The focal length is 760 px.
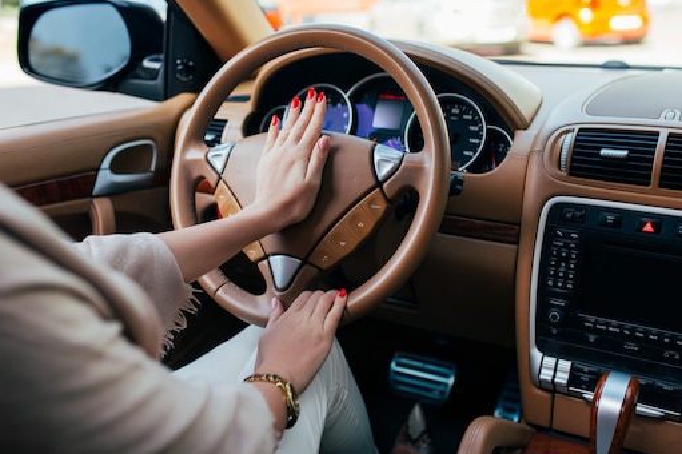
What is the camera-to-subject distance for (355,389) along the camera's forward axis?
64.7 inches

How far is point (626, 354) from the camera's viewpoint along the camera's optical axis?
1.63m

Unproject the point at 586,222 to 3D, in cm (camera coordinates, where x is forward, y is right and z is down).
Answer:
(161, 51, -1)

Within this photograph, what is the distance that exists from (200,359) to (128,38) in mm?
1265

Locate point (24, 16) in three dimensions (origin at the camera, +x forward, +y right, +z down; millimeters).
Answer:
(2368, -1001, -665)

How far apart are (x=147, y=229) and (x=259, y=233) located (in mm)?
900

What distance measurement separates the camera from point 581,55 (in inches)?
98.0

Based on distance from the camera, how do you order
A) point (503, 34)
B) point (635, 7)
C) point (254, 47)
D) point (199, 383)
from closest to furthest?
point (199, 383)
point (254, 47)
point (503, 34)
point (635, 7)

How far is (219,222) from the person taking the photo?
139cm

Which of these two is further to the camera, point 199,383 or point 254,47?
point 254,47

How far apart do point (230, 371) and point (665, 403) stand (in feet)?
2.93

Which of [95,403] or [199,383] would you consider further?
[199,383]

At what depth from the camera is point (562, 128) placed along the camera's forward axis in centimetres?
168

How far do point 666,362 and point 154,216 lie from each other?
4.54ft

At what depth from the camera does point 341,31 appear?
4.61ft

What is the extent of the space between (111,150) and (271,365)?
45.3 inches

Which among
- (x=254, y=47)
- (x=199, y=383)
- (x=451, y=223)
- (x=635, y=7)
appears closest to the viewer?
(x=199, y=383)

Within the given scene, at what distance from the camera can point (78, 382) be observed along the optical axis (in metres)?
0.55

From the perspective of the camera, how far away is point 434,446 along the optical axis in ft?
6.83

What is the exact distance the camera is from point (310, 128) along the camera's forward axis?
1.44 meters

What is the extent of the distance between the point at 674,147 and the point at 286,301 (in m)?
0.83

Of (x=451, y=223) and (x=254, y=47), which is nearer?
(x=254, y=47)

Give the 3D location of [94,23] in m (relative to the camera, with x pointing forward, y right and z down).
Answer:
(2.35, -0.77, -0.64)
